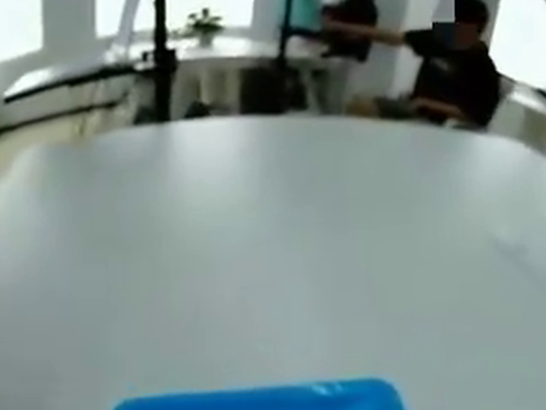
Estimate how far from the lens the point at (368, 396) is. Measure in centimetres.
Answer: roughly 15.9 cm
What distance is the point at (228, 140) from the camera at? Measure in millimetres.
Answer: roughly 619 mm
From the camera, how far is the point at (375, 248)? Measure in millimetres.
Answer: roughly 365 mm
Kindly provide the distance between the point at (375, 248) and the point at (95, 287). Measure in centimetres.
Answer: roughly 25.1 cm
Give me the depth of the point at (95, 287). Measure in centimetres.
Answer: roughly 29.0 cm
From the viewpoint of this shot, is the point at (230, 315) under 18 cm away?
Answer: no
